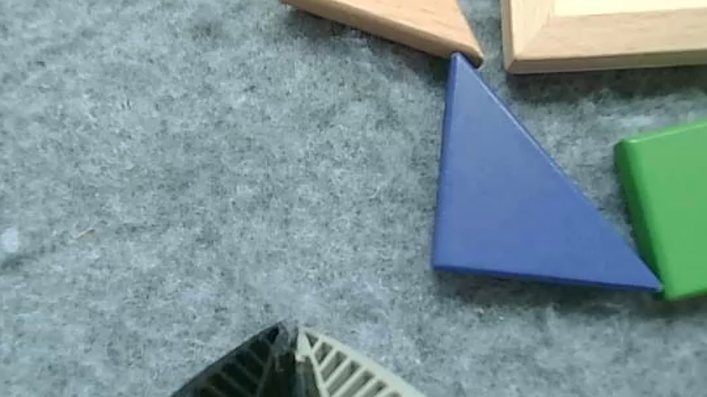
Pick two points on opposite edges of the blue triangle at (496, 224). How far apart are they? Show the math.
Actual size ≈ 3.1 cm
Edge pixels: (446, 269), (559, 169)
Size in the image = sqrt((559 - 446)^2 + (269 - 169)^2) = 151 px
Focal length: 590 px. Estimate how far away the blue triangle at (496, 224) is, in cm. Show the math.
Distance from the camera = focal length * actual size / size in the image = 590 * 3.1 / 151 = 12.1 cm
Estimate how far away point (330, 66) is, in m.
0.137
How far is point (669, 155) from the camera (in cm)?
12.2
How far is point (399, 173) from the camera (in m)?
0.134
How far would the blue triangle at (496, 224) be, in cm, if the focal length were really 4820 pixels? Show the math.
Distance from the camera = focal length * actual size / size in the image = 4820 * 3.1 / 151 = 99.0 cm
